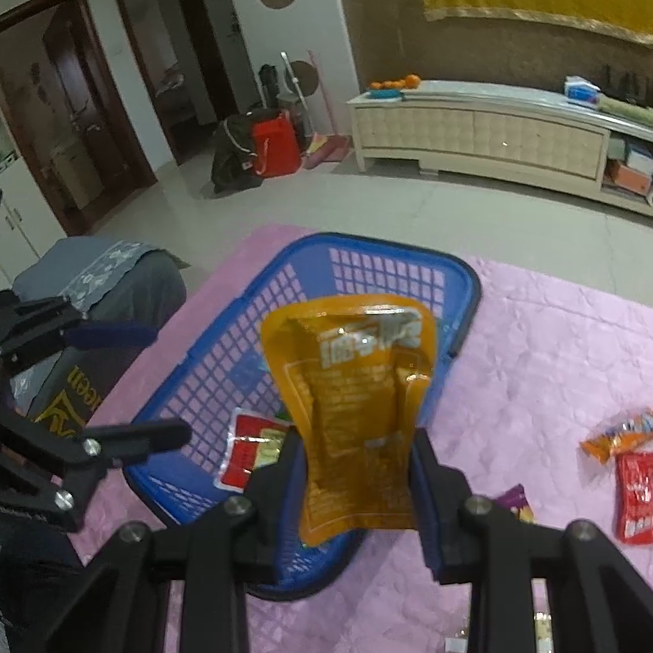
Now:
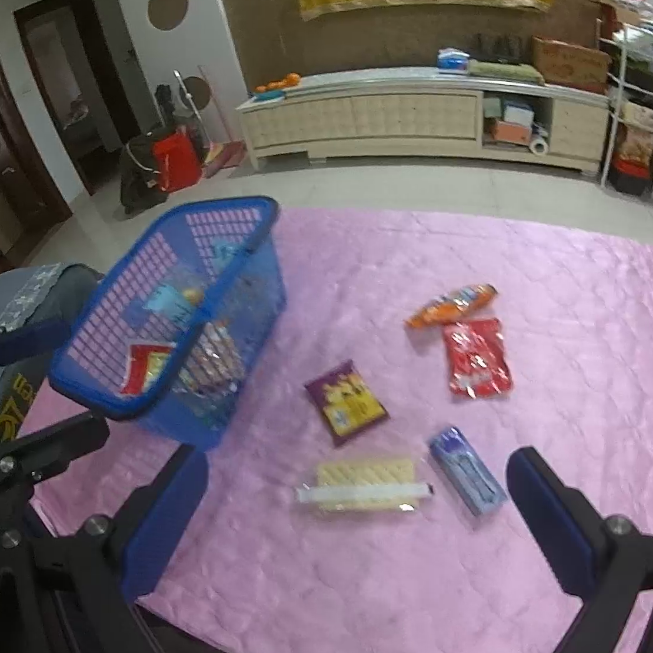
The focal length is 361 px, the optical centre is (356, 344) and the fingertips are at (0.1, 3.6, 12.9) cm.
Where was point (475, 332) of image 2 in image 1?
[645, 466]
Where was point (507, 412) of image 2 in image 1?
out of view
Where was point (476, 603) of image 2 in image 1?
out of view
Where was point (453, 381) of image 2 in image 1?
[620, 526]
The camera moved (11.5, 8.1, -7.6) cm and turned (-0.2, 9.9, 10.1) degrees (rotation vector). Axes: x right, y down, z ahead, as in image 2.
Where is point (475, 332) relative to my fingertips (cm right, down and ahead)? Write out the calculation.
In image 1: (645, 466)
Lens distortion: too large to triangulate
Estimated depth ≈ 35.5 cm
Right of the camera ≈ 12.2 cm
Down from the camera ≈ -1.3 cm
From the fingertips = (right, down, depth) − fingertips = (12.2, -1.3, 35.5) − (0.1, 3.6, 12.9) = (12.1, -4.9, 22.6) cm
Would closing now pinch that exact spot? no
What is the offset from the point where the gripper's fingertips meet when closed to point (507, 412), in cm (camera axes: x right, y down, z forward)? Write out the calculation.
In image 1: out of view, so can't triangulate
Estimated depth ≈ 30.6 cm
Right of the camera ≈ 13.9 cm
Down from the camera ≈ 6.2 cm
From the fingertips = (right, down, depth) − fingertips = (13.9, 6.2, 30.6) − (0.1, 3.6, 12.9) = (13.8, 2.6, 17.7) cm
Would closing now pinch that exact spot? no
